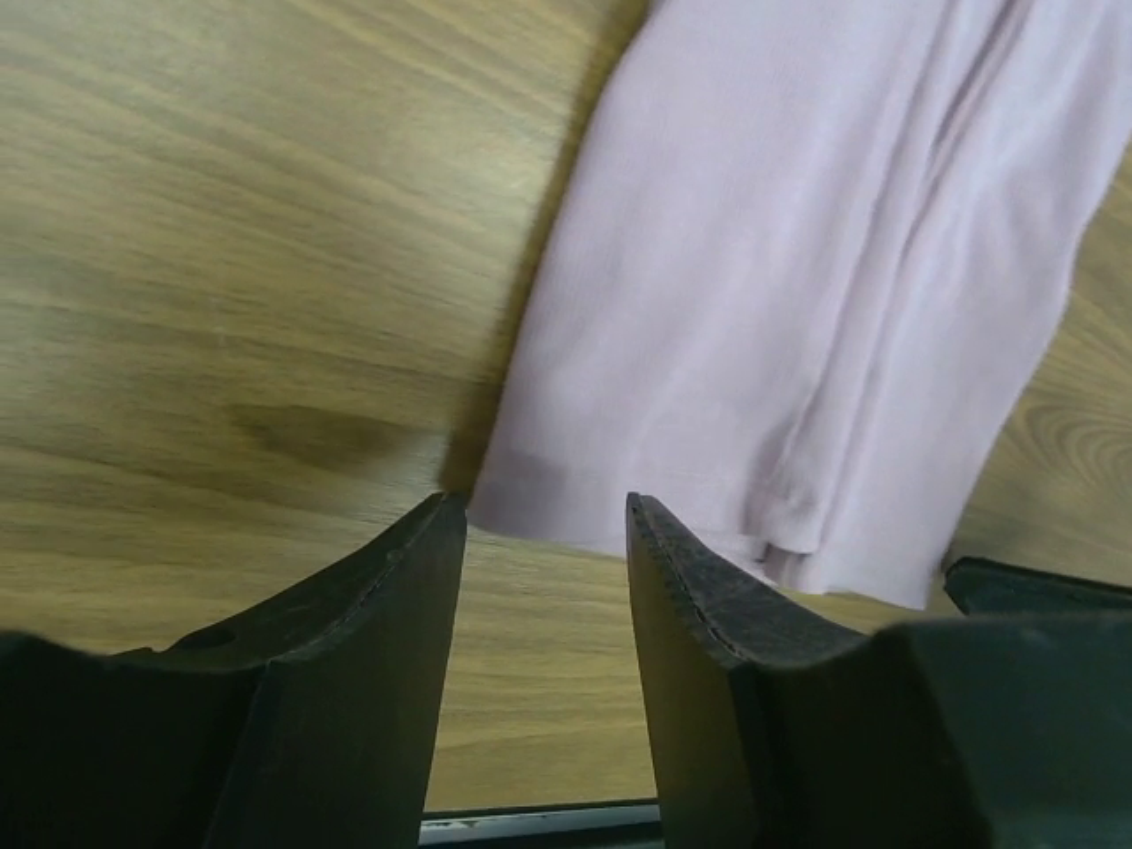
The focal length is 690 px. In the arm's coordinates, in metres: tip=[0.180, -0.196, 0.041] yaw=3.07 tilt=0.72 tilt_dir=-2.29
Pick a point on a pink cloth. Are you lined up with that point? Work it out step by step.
Pink cloth: pixel (791, 319)
Going straight down, the gripper lands at: (497, 469)
Error right in the image ≈ 0.094 m
Error up in the image ≈ 0.030 m
Image right, in the arm's axes = (cos(yaw), sin(yaw)) = (cos(3.07), sin(3.07)) = (-0.997, 0.072)
Image up, in the arm's axes = (-sin(yaw), cos(yaw)) = (-0.072, -0.997)
Move = error right × image right + error up × image up = 0.094 × (-0.997, 0.072) + 0.030 × (-0.072, -0.997) = (-0.096, -0.023) m
Goal = tip + move = (0.180, -0.196) + (-0.096, -0.023) = (0.084, -0.219) m
Distance to move = √((-0.096)² + (-0.023)²) = 0.099 m
Lined up (within 0.02 m)? 0.099 ≥ 0.02, so no
